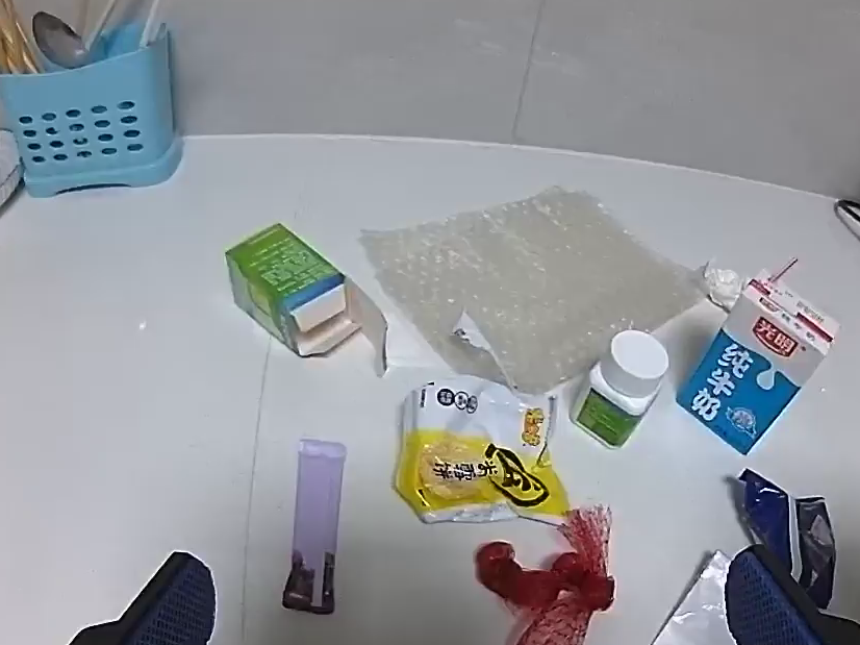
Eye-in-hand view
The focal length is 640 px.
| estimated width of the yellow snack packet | 8.8 cm |
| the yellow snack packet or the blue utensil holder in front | the yellow snack packet |
